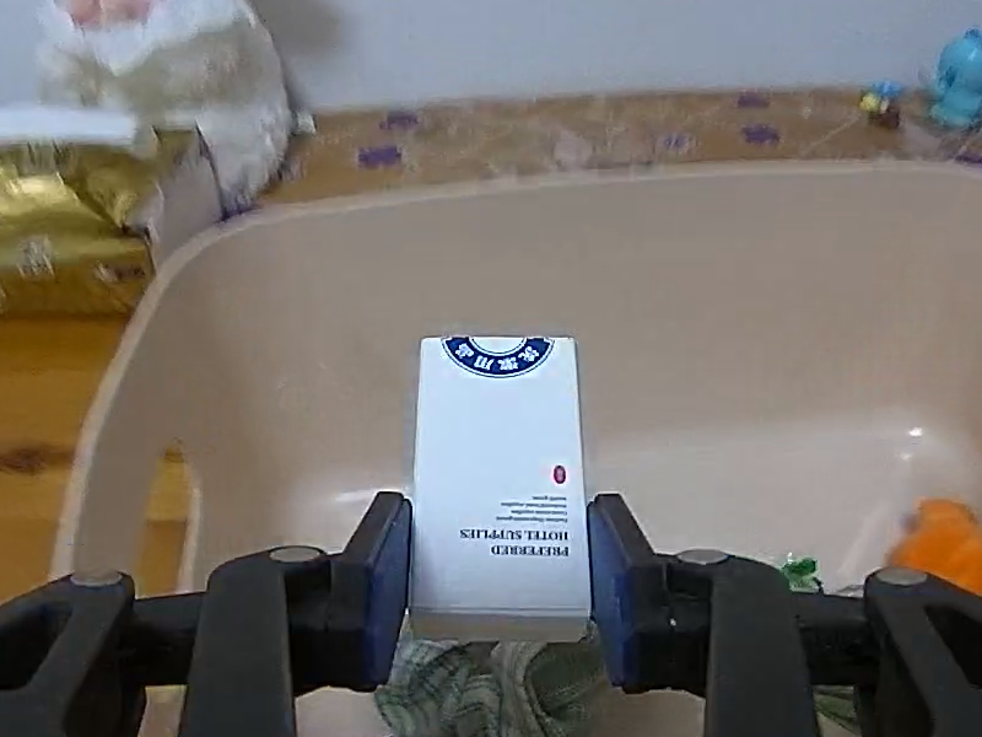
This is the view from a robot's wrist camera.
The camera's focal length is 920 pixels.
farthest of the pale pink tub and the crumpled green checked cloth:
the pale pink tub
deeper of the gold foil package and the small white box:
the gold foil package
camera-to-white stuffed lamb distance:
46cm
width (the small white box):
3cm
